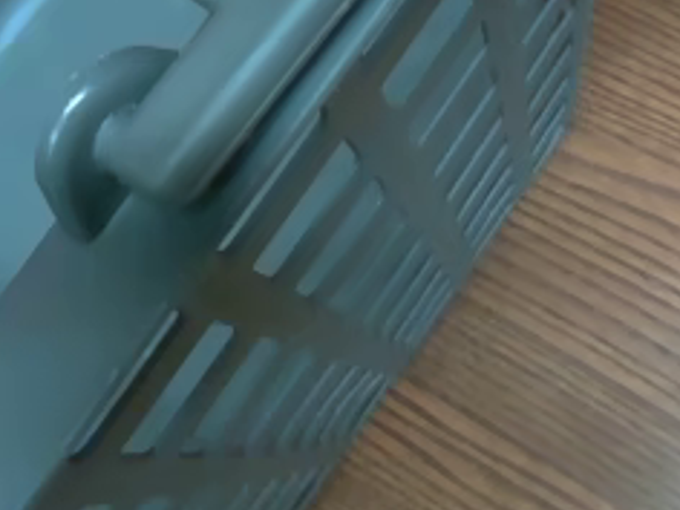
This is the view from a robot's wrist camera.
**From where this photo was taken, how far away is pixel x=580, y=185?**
36.3 cm

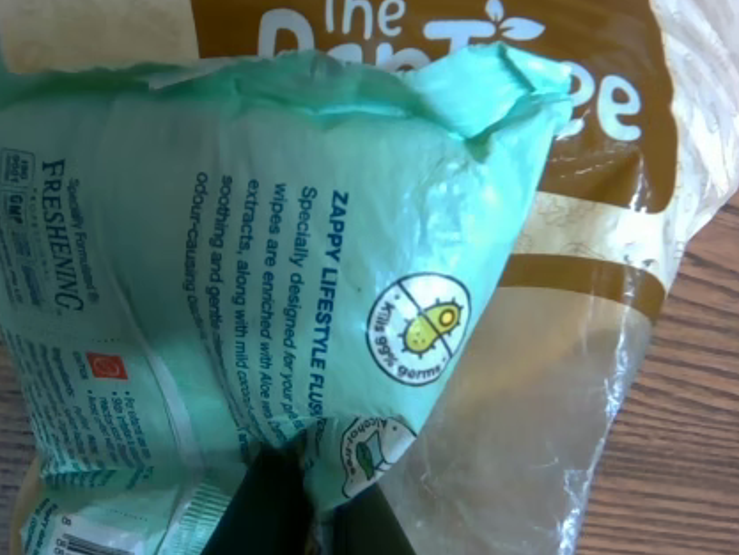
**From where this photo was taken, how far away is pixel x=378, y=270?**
7.4 cm

